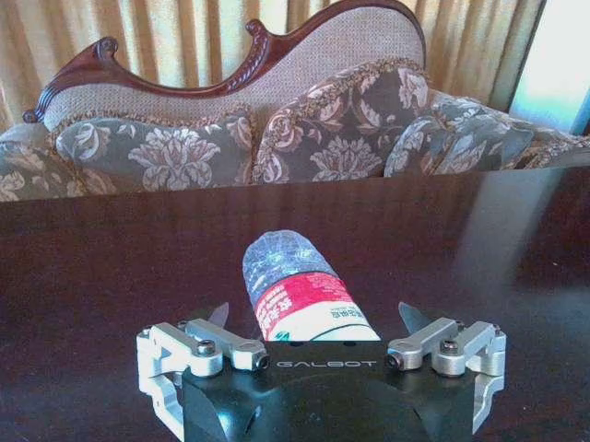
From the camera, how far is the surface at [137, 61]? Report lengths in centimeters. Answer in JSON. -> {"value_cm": 187}
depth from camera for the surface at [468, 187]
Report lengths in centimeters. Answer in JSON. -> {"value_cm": 53}
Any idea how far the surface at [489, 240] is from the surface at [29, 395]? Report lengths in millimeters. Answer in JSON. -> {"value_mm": 439}
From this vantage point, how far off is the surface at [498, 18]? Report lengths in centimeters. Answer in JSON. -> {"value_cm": 227}
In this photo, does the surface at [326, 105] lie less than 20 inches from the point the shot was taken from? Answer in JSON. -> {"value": false}
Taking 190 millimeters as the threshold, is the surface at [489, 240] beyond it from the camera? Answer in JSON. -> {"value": true}
